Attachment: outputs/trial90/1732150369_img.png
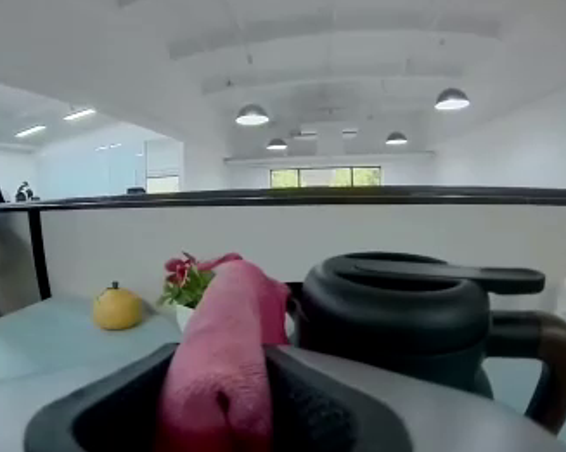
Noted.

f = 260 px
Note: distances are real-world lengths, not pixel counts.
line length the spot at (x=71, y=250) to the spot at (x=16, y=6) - 307.5 cm
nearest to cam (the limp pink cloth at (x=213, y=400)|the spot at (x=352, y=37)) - The limp pink cloth at (x=213, y=400)
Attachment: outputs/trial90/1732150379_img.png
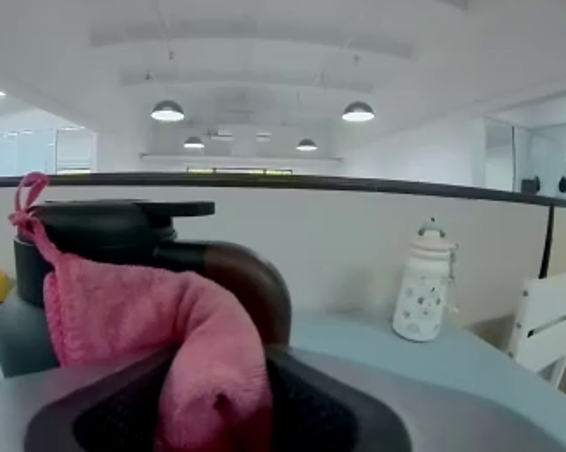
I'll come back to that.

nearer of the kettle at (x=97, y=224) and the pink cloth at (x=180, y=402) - The pink cloth
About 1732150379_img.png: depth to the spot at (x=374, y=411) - 5.8 cm
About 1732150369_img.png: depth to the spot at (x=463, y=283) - 11.0 cm
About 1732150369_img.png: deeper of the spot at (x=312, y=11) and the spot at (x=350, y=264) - The spot at (x=312, y=11)
